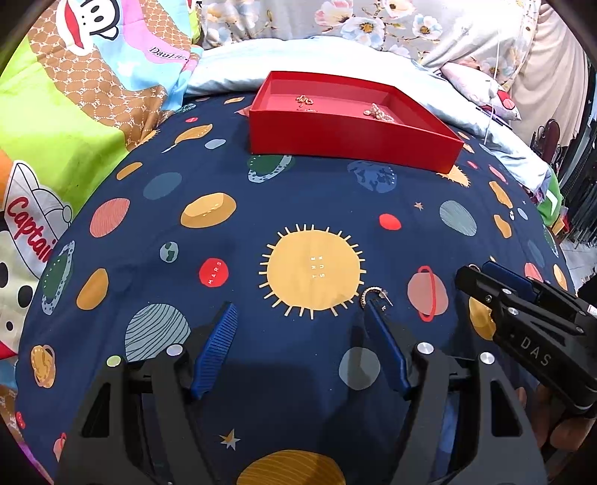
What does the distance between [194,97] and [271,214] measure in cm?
39.5

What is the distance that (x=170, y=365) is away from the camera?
0.062m

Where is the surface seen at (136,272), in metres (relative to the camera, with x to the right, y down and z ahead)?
(-0.111, 0.020, 0.129)

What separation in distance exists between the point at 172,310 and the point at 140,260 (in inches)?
1.92

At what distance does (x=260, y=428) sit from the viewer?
3.31 inches

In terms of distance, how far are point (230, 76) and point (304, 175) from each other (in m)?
0.317

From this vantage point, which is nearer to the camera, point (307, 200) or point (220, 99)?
point (307, 200)

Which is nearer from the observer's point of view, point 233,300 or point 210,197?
point 233,300

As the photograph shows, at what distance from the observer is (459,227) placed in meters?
0.183

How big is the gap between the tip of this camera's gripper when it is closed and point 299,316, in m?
0.009

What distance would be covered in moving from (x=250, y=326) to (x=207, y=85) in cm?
43.1

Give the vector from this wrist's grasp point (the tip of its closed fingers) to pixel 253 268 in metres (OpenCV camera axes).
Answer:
(-0.028, -0.019, 0.012)

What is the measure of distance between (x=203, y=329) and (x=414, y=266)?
143mm

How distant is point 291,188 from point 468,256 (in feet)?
0.551

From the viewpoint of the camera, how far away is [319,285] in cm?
13.9

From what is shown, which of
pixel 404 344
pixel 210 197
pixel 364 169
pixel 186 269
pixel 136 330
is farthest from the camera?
pixel 364 169

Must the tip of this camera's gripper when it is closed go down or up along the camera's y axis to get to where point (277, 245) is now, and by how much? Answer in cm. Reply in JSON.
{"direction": "up", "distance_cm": 3.3}

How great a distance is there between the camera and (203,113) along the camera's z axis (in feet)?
0.993

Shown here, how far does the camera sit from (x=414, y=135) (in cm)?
19.8

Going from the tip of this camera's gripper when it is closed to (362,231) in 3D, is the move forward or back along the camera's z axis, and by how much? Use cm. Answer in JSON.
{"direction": "forward", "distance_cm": 3.8}

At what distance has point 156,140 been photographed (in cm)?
24.8

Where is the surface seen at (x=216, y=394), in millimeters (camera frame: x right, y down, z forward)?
(-42, 77, 93)

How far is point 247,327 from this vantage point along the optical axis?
0.118 m

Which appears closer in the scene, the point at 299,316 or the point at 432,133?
the point at 299,316

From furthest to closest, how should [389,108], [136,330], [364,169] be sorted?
[389,108] > [364,169] > [136,330]

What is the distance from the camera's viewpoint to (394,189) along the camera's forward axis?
8.01 inches

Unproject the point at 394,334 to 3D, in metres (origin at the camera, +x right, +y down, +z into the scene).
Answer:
(0.039, 0.038, 0.084)
